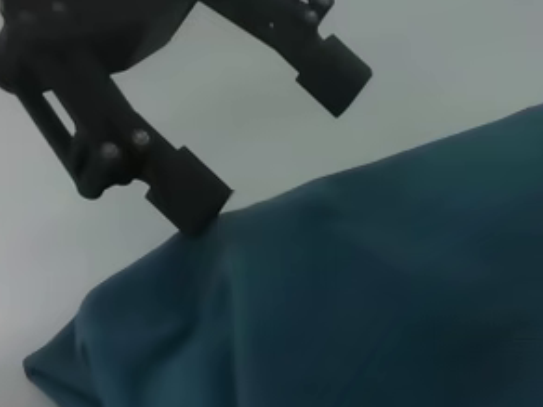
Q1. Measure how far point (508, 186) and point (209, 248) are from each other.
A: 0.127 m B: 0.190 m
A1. A

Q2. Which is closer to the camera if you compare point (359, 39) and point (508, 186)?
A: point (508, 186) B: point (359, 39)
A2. A

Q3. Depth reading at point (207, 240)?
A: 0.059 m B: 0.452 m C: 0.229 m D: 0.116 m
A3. B

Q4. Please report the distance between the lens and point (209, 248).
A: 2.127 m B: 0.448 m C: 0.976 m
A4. B

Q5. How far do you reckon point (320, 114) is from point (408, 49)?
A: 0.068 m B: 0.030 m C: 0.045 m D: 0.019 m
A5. A

